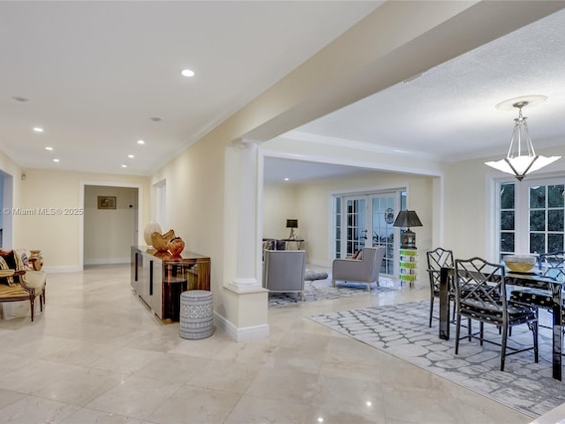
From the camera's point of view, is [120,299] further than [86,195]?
No

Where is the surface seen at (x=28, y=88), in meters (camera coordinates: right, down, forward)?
(-2.37, -1.15, 3.25)

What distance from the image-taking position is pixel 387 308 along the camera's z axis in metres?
5.33

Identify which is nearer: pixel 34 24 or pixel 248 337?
pixel 34 24

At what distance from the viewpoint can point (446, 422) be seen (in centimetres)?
227

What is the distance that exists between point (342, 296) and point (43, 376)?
14.6ft

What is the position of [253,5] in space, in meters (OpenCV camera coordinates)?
(-0.17, -1.17, 2.00)

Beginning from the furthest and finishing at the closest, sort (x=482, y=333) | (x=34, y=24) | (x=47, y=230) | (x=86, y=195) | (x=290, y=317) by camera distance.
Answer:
(x=86, y=195), (x=47, y=230), (x=290, y=317), (x=482, y=333), (x=34, y=24)

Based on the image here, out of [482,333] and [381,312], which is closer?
[482,333]

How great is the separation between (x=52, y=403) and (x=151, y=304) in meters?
2.44

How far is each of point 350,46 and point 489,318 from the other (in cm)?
263

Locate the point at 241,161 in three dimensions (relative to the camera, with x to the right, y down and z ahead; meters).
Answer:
(-0.46, -0.56, 3.94)

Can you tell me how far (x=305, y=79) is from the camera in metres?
2.60

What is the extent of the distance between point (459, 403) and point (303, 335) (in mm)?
1727

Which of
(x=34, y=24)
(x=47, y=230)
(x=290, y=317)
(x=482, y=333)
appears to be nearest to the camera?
(x=34, y=24)

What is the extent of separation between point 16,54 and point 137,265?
12.4 feet

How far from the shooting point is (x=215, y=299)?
168 inches

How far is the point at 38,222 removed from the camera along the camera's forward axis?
8007 mm

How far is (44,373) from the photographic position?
112 inches

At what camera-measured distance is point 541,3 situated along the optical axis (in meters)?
1.41

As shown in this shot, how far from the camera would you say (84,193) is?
359 inches

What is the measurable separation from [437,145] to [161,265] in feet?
15.1

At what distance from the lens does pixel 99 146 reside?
580 centimetres
